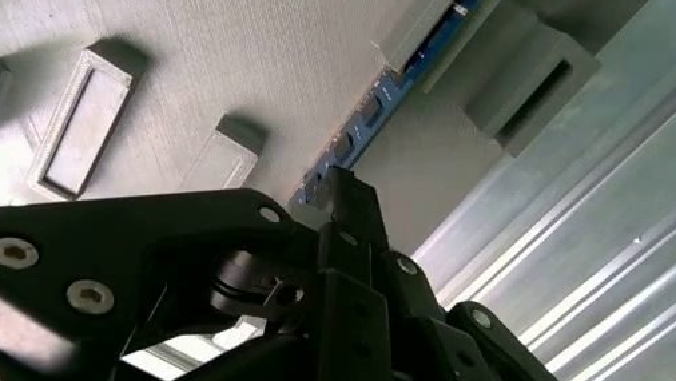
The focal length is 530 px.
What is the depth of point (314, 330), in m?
0.090
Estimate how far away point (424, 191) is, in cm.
19.7
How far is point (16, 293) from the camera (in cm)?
7.0
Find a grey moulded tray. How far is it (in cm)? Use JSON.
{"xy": [108, 72], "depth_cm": 16.6}
